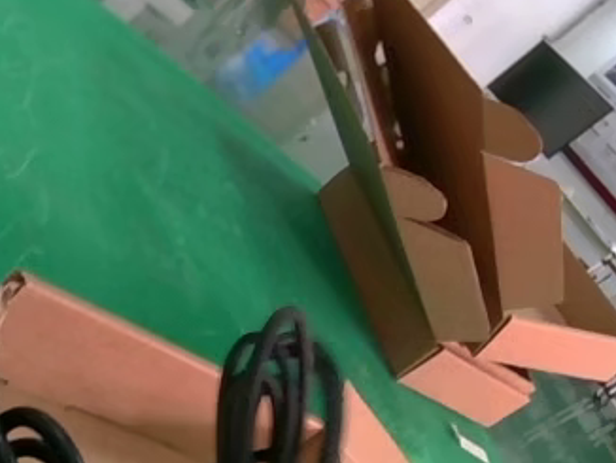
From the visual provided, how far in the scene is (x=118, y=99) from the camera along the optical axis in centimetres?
48.8

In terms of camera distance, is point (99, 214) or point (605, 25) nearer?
point (99, 214)

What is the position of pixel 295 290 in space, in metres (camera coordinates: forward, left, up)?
(0.539, 0.009, -0.043)

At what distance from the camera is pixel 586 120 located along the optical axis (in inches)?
193.24

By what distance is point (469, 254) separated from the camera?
57.8 cm

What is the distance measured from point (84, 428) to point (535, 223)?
1.288ft

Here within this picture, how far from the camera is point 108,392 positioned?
27.6cm

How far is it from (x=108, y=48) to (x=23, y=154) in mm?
196

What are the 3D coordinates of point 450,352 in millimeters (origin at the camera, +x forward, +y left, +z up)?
(586, -112, -96)

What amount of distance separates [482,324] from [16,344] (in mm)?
403

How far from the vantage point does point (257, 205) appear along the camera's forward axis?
575 mm

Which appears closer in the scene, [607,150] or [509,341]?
[509,341]

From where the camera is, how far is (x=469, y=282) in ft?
1.89

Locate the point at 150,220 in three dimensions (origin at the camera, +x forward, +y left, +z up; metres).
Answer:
(0.422, 0.090, 0.006)

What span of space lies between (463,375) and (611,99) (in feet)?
16.25

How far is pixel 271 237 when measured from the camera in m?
0.56

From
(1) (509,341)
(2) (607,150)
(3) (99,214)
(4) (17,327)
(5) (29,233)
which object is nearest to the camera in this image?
(4) (17,327)

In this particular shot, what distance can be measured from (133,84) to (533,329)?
35.1cm

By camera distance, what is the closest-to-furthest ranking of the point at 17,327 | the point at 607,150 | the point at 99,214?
the point at 17,327 < the point at 99,214 < the point at 607,150

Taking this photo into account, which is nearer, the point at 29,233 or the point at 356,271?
the point at 29,233

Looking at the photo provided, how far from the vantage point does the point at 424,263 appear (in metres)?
0.58

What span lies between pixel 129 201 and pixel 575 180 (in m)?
4.91

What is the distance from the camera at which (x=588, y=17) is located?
5395 millimetres
